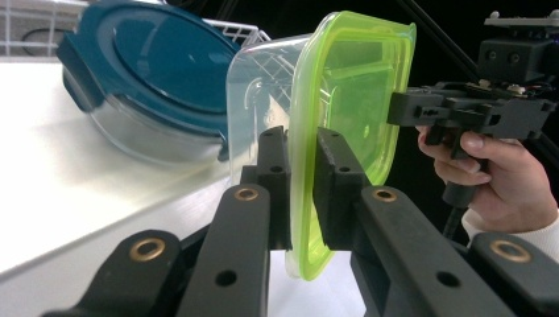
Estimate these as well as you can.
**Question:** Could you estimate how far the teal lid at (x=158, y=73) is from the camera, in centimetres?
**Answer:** Its depth is about 19.5 centimetres.

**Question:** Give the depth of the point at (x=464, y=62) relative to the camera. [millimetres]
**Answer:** About 938 millimetres from the camera.

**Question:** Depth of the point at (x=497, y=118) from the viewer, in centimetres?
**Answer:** About 20.6 centimetres from the camera.

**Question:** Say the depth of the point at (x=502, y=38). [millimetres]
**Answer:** Depth: 241 millimetres.

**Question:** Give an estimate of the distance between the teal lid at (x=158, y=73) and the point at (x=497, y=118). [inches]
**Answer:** About 9.6 inches.

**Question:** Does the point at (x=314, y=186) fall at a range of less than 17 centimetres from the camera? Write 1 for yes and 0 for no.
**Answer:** 1

